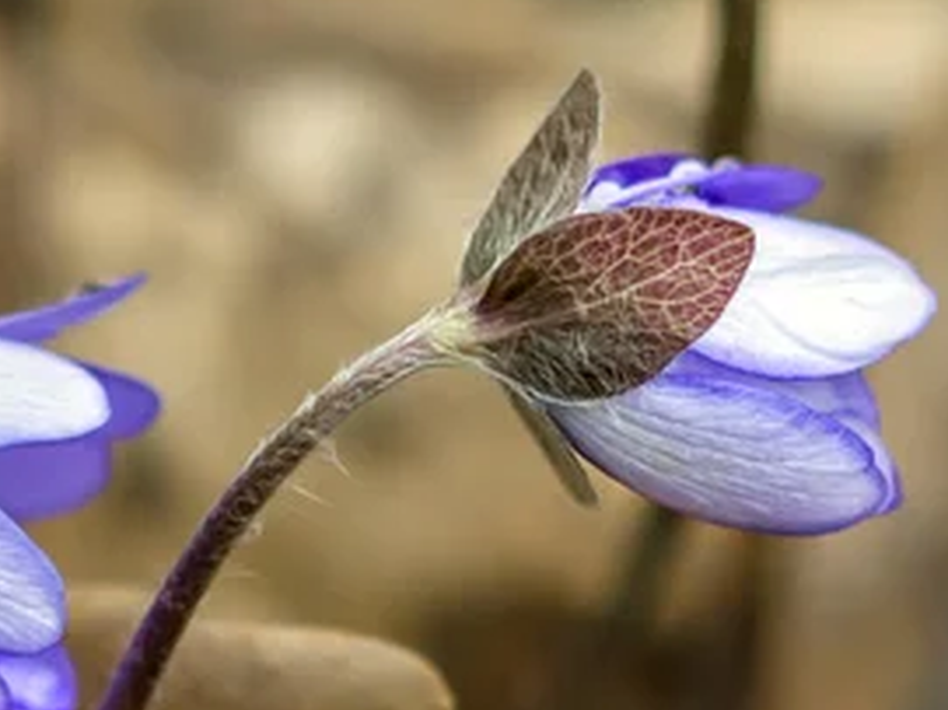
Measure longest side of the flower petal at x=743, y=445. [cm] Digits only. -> 1.3
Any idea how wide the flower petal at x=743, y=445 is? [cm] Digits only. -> 0.6
